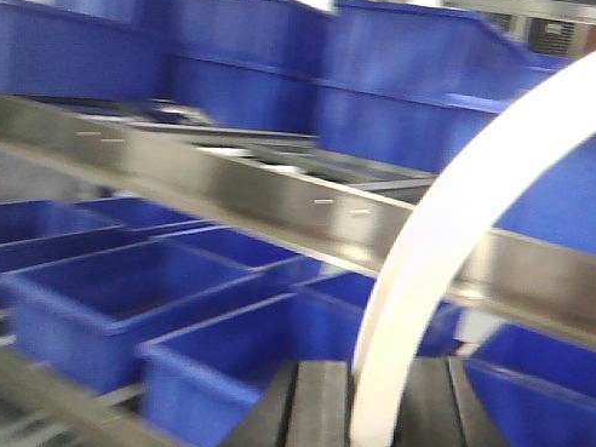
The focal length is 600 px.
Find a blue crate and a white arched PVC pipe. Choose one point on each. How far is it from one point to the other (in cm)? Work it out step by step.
Blue crate: at (81, 310), depth: about 122.0 cm
White arched PVC pipe: at (559, 115), depth: about 8.9 cm
Offset across the image: about 62.9 cm
Depth offset = 122.0 - 8.9 = 113.1 cm
Total distance = sqrt(offset across the image^2 + depth offset^2) = sqrt(62.9^2 + 113.1^2) = 129.4 cm
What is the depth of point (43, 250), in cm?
144.7
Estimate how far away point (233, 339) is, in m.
1.308
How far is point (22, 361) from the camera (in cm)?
135.9
